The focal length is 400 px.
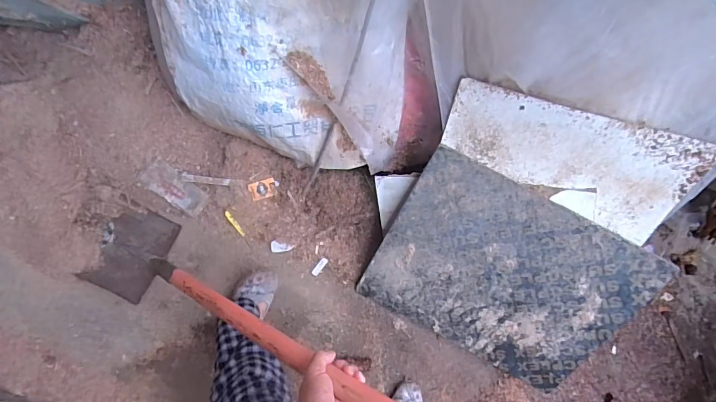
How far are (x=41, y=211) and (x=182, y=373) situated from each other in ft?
1.70

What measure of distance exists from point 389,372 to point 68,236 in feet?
2.88

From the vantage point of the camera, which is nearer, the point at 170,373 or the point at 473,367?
the point at 170,373

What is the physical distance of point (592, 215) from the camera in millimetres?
900

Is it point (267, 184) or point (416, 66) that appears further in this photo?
point (267, 184)

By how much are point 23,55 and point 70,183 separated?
326 mm

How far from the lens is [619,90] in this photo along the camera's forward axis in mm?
711

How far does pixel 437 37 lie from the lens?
2.440 ft

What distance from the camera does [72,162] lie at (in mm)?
992

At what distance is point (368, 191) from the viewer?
1097 mm

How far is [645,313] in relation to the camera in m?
1.27

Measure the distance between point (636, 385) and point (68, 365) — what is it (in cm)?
158.1

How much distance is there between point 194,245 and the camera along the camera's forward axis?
3.481ft

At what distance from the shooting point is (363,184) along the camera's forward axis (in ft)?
3.58

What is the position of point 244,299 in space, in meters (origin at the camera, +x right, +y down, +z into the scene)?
(-0.262, 0.229, 0.931)

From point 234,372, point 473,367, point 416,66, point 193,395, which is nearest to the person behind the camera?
point 234,372

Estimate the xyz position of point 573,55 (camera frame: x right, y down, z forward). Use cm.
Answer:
(36.2, -24.4, 67.6)

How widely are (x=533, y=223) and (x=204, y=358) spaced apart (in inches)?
34.41

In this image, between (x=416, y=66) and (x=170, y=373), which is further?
(x=170, y=373)

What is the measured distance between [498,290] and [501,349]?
18.1 centimetres

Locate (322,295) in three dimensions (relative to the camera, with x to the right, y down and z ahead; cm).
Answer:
(-9.8, 25.9, 110.0)

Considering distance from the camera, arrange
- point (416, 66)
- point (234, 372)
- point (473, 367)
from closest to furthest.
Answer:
1. point (234, 372)
2. point (416, 66)
3. point (473, 367)

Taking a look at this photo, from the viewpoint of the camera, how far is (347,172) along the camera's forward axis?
1066mm
